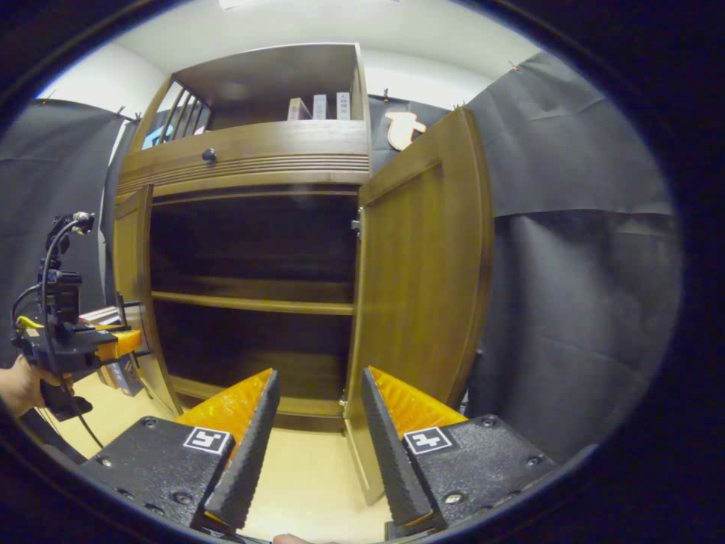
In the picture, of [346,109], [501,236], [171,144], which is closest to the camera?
[171,144]

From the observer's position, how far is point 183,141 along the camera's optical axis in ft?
0.38

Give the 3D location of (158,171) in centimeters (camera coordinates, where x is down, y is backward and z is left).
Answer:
(-9.0, -11.5, 14.7)

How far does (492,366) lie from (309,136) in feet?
1.21

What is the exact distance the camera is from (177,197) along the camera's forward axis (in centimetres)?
12.0

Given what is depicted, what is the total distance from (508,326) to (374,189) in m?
0.28

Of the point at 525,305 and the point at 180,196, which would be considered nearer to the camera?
the point at 180,196

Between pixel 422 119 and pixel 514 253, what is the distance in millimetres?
332

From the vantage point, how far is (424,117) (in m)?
0.37

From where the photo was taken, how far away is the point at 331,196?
137mm

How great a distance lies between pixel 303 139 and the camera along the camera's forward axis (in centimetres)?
12.4

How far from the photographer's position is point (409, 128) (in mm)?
362

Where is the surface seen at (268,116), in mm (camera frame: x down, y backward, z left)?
(-258, -260, 122)

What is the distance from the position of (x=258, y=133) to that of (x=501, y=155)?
0.33 metres

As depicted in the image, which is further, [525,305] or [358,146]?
[525,305]

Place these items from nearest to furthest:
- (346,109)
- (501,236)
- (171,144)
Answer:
(171,144)
(346,109)
(501,236)

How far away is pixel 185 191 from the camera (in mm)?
118

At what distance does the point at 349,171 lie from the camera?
12.8 cm

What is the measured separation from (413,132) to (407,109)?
0.282 feet

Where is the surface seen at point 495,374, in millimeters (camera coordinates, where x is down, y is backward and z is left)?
(157, -273, -194)

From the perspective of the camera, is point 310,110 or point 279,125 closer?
point 279,125

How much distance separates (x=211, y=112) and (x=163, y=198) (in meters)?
0.28

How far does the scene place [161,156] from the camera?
11.5 centimetres
